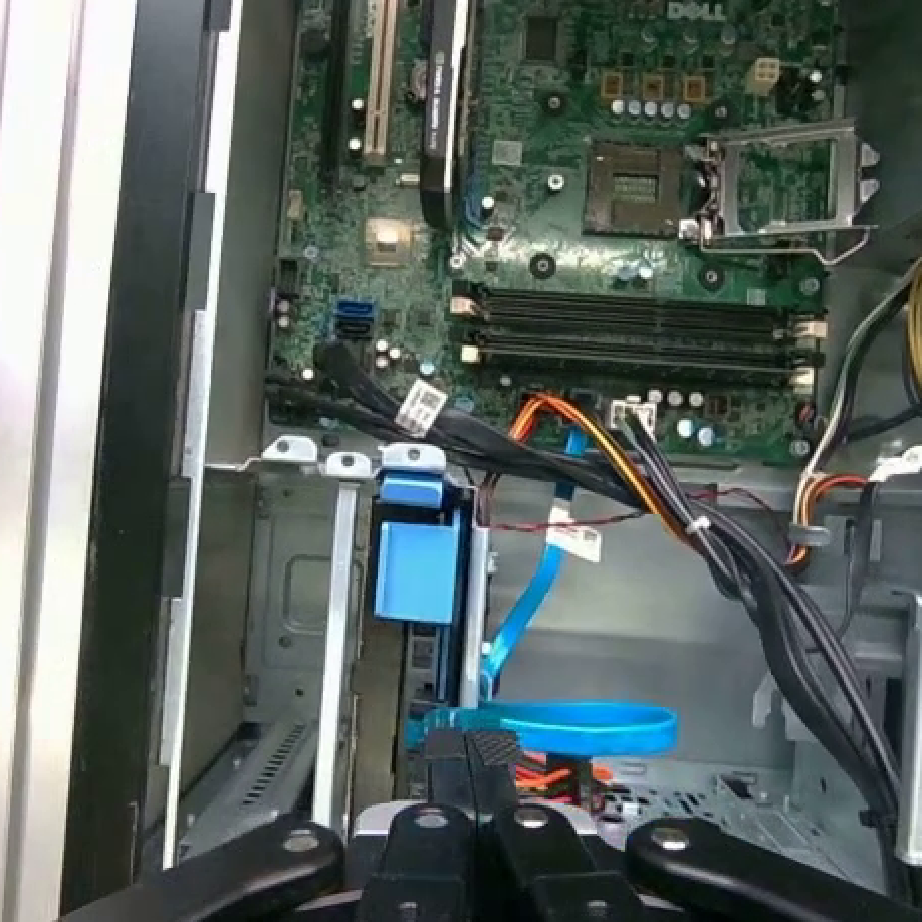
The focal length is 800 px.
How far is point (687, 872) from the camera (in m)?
0.104
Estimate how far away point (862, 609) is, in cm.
35.4
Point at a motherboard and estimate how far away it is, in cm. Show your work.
Position in the image: (577, 183)
Endpoints: (289, 168), (850, 223)
Size in the image = √((850 - 289)² + (223 - 168)²) = 564 px
Physical size ≈ 24.3 cm
Distance from the camera = focal length × physical size / size in the image = 800 × 24.3 / 564 = 34.5 cm
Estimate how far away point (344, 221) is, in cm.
36.2
